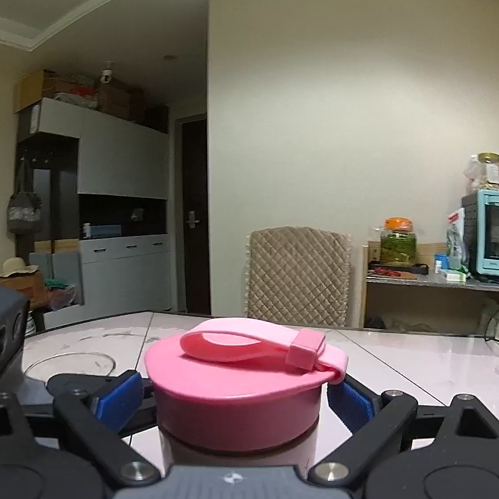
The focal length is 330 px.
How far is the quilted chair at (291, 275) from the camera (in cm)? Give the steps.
Physical size ≈ 41.6 cm
Opposite edges: (246, 272), (349, 279)
Size in pixels = √((349 − 246)² + (279 − 272)²) = 103 px
Depth = focal length × physical size / size in pixels = 330 × 41.6 / 103 = 133.3 cm
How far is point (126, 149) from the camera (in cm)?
259.5
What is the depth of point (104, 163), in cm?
240.2
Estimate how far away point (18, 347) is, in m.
0.150
